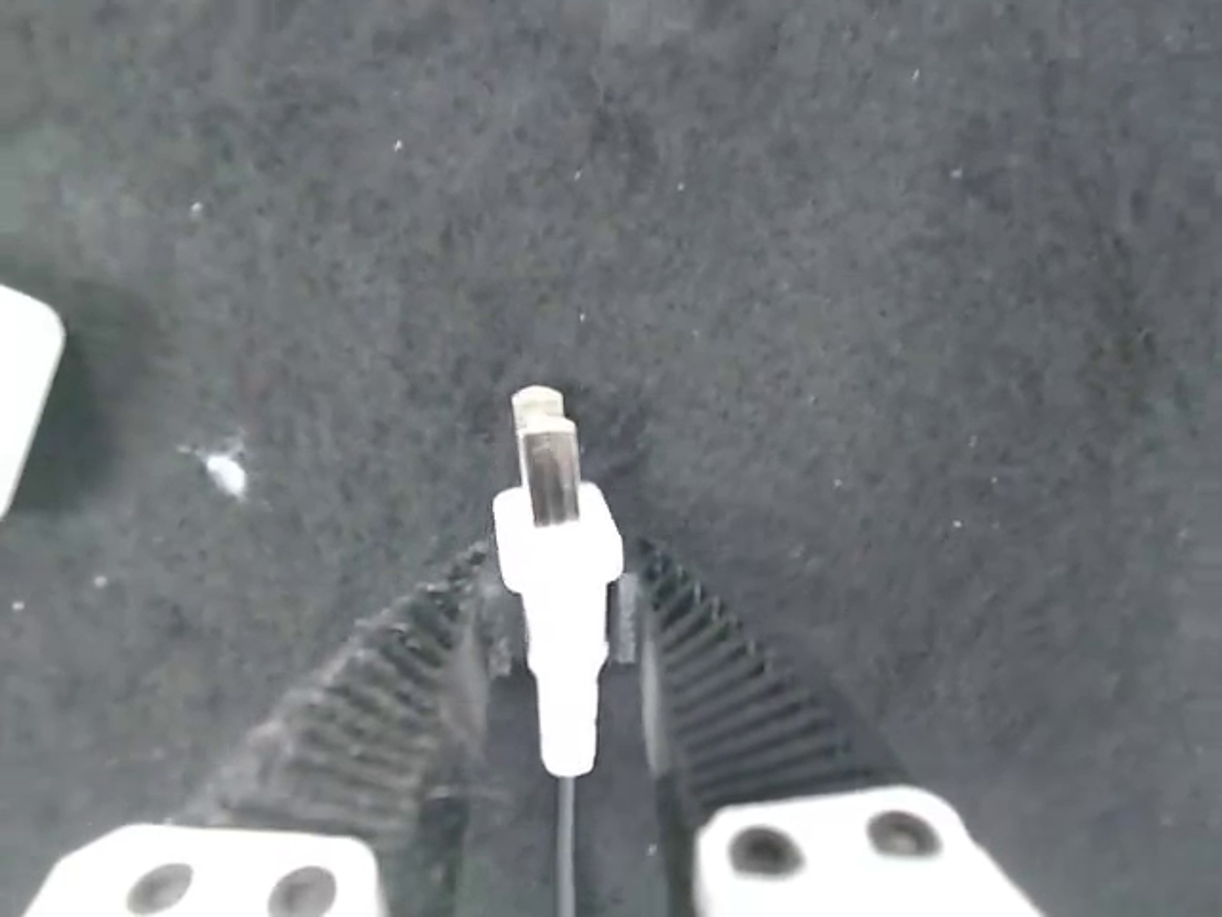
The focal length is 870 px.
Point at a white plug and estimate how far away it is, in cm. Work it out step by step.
Location: (558, 535)
Edge pixels: (513, 591), (621, 567)
Apparent size = √((621 - 513)² + (591 - 567)²) = 111 px
Physical size ≈ 1.4 cm
Distance = focal length × physical size / apparent size = 870 × 1.4 / 111 = 11.0 cm
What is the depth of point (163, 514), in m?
0.113
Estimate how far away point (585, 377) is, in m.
0.116
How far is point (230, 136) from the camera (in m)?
0.105
